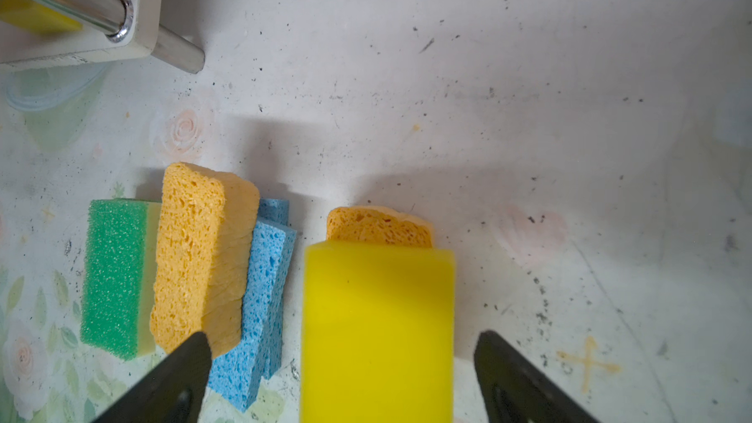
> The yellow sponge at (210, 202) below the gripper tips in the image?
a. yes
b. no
b
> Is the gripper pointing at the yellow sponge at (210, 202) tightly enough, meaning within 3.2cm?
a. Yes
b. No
b
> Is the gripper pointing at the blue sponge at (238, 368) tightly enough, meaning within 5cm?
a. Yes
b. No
b
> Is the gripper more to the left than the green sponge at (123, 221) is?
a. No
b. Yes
a
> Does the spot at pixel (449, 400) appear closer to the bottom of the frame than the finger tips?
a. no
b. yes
b
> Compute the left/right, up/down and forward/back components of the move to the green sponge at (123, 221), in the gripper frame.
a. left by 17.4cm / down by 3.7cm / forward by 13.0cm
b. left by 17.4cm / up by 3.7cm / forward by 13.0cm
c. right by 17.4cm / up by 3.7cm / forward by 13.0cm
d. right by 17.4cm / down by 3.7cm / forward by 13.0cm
a
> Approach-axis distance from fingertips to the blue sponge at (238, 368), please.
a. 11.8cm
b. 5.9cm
b
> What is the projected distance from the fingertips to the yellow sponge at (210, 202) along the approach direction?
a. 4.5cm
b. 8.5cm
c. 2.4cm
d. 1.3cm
b
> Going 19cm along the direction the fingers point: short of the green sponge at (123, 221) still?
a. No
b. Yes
a
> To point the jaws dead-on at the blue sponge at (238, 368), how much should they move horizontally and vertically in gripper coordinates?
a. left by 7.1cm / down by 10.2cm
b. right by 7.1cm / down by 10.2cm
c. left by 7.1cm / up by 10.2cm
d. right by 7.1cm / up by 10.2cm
a
